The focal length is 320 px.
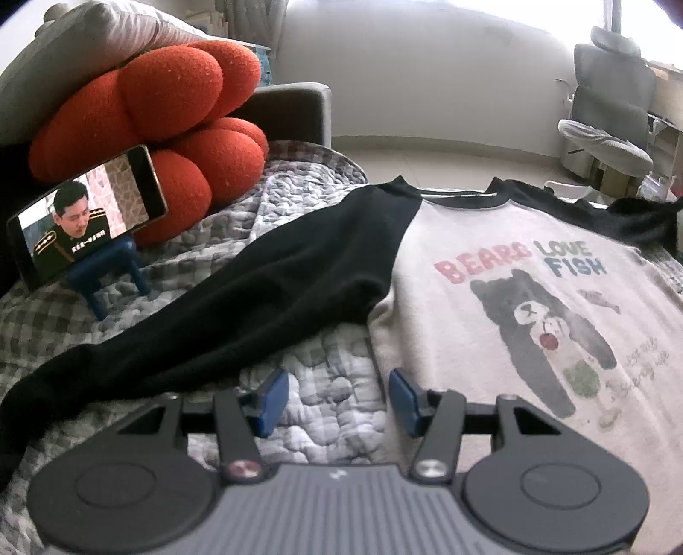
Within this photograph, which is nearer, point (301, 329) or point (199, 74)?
point (301, 329)

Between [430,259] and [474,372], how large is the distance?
0.361 ft

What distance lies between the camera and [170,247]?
1.019ft

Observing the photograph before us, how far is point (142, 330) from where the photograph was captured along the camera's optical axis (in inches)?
8.20

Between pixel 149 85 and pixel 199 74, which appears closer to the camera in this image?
pixel 149 85

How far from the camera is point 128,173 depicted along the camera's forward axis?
229 millimetres

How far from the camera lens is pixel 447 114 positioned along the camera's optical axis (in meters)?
1.77

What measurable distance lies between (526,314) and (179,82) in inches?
15.40

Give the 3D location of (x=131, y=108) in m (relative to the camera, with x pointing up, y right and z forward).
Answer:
(0.202, -0.217, 0.238)

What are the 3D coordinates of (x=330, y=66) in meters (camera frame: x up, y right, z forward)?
(1.451, -0.044, 1.595)

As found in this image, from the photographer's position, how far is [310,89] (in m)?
0.48

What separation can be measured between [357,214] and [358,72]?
1892 millimetres

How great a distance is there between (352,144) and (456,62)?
0.93m

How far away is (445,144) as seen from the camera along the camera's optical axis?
1902mm

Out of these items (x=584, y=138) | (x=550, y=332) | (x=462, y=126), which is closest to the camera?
(x=550, y=332)

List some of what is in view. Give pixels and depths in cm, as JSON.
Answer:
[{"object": "shirt", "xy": [491, 308], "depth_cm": 20.9}, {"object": "quilt", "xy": [307, 201], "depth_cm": 37.7}, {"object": "red cushion", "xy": [171, 128], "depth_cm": 29.3}, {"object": "phone", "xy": [86, 214], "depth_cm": 21.3}]

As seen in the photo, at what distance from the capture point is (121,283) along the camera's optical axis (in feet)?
0.87

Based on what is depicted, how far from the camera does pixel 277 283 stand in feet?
0.73
